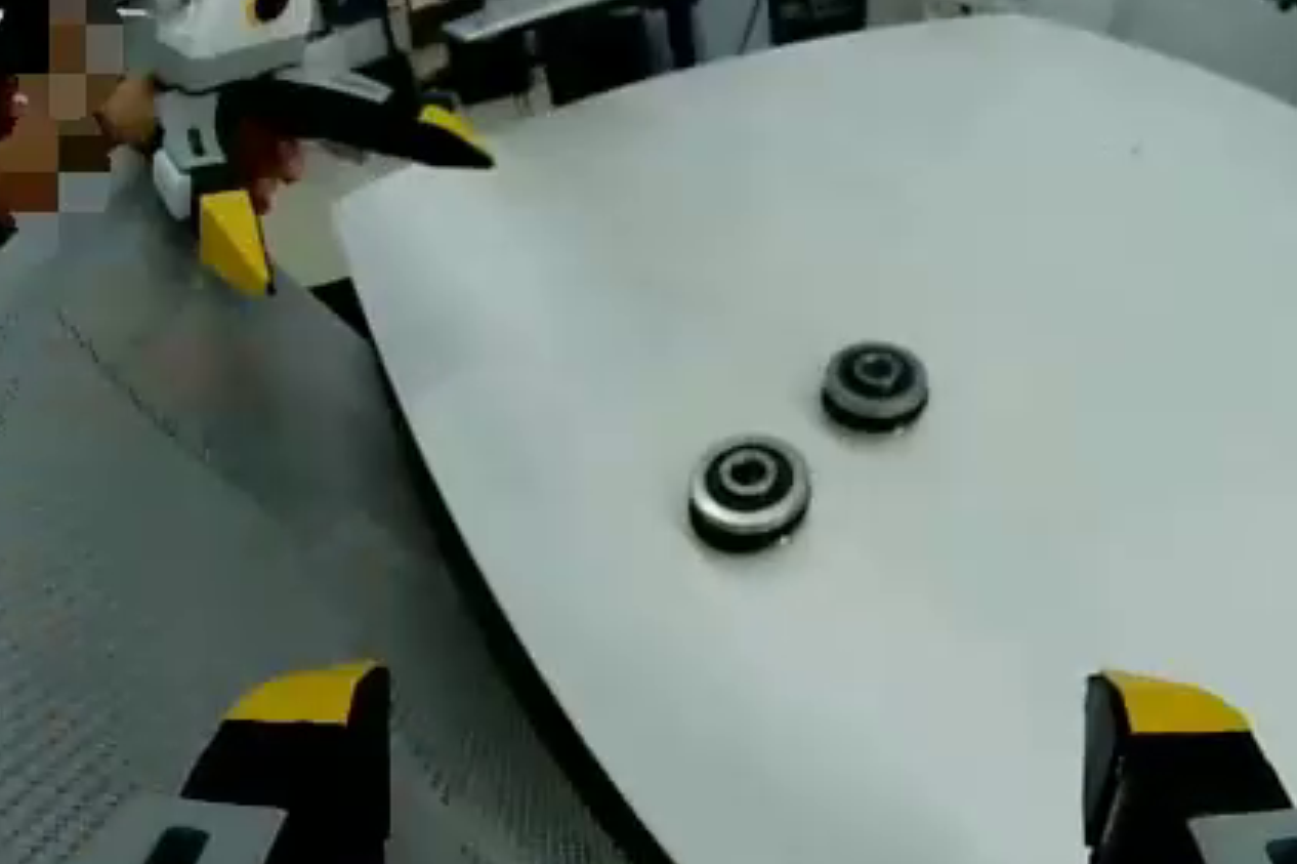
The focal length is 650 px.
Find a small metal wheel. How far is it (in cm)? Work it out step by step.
Position in the image: (748, 484)
Edges: (689, 493), (809, 493)
Apparent size = 809 − 689 = 120 px
Real size ≈ 4.0 cm
Distance = focal length × real size / apparent size = 650 × 4.0 / 120 = 21.7 cm
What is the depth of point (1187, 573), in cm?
18.1
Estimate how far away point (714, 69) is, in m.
0.694
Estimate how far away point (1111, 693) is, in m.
0.085
